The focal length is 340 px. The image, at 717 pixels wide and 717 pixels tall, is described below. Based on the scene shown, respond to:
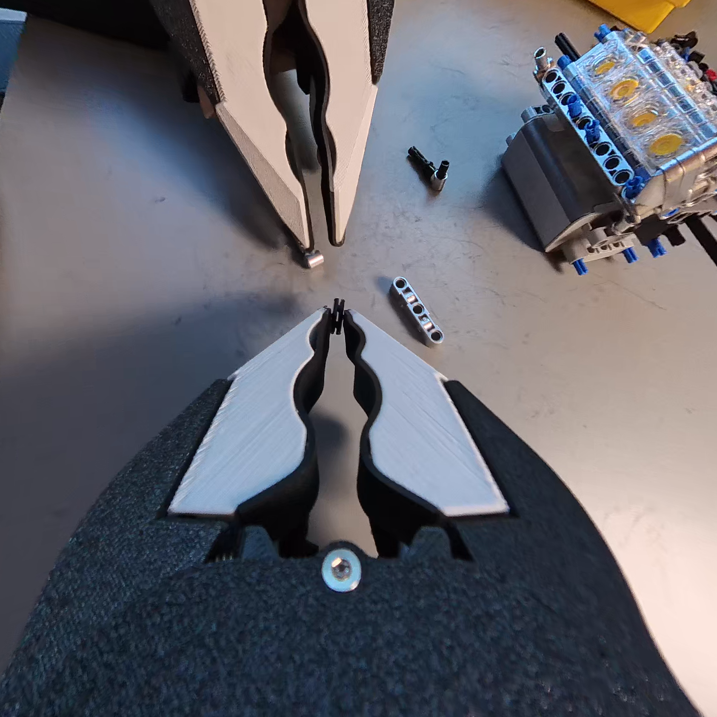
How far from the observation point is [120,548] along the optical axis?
0.186ft

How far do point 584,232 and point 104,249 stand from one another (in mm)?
245

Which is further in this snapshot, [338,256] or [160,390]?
[338,256]

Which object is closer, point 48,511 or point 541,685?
point 541,685

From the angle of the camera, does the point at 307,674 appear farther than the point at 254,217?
No

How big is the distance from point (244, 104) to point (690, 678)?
28.9 cm

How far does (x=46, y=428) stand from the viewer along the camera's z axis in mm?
142

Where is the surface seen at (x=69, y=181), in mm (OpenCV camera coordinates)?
(-156, -96, 174)

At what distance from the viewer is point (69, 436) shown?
0.142 meters

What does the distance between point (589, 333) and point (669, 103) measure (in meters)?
0.100

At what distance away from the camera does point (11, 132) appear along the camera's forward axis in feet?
0.582

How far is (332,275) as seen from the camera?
0.589 ft

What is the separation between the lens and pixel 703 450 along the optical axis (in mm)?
178

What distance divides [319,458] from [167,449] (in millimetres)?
87

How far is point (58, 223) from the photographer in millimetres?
167

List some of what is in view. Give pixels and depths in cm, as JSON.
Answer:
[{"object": "grey connector", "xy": [430, 167], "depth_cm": 19.8}, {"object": "small black pin", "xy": [336, 318], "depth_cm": 14.5}, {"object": "brick-built engine model", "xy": [640, 154], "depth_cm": 14.6}, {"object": "grey table", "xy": [559, 393], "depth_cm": 17.7}]

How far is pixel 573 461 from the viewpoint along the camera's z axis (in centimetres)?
16.9

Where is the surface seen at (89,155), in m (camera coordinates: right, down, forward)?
(-0.151, -0.114, 0.180)
